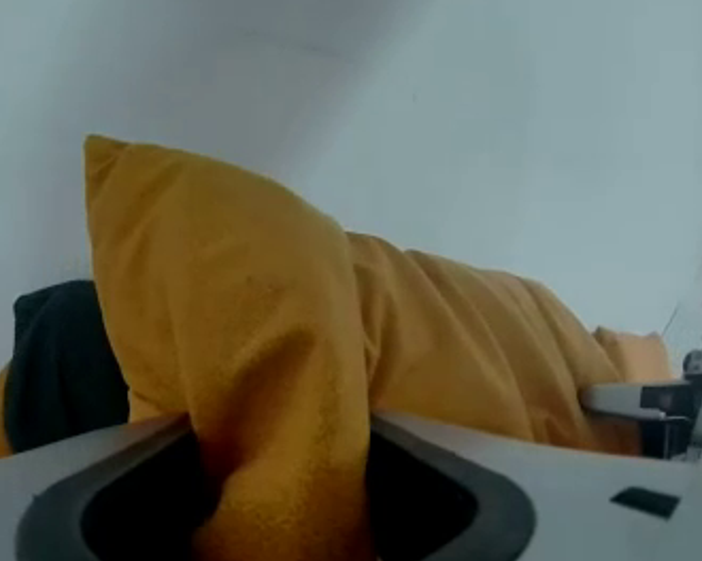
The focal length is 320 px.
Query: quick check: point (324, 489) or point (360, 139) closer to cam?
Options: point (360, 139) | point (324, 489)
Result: point (324, 489)
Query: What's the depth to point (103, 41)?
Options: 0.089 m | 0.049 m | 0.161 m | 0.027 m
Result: 0.161 m
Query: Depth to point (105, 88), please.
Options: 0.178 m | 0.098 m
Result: 0.178 m
